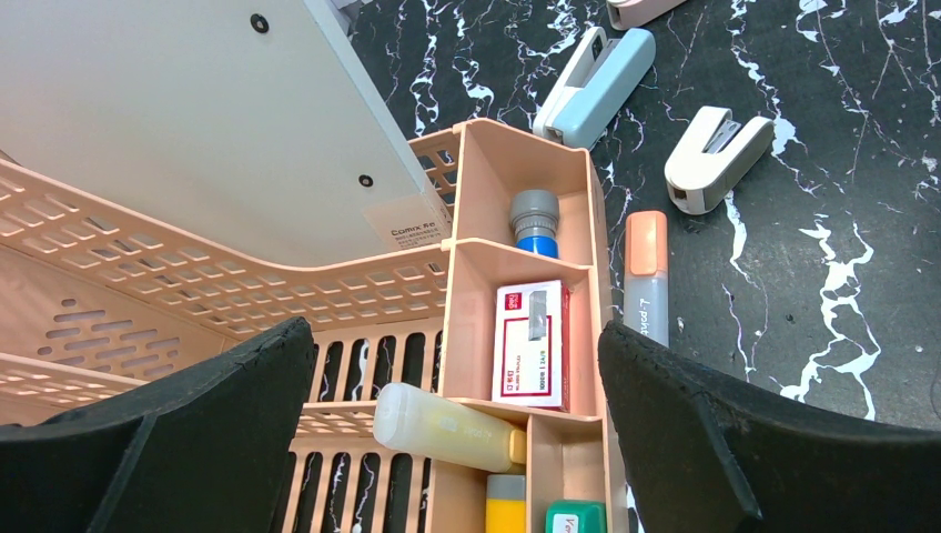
distance, fingertips to the peach desk organiser at column 132, row 297 = 28.1cm
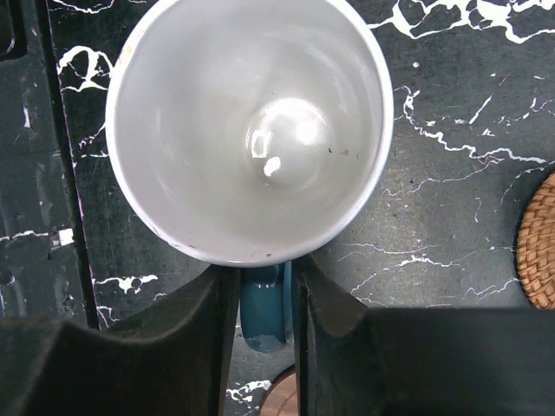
distance, fingertips to the woven coaster at column 551, row 288 = 15.5cm
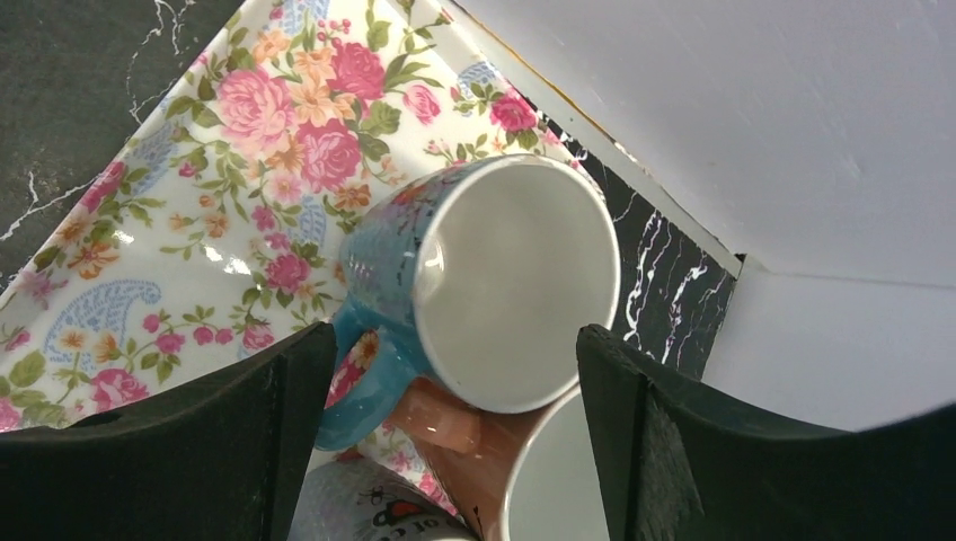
distance, fingertips to the pink floral tray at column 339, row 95 = 12.9cm
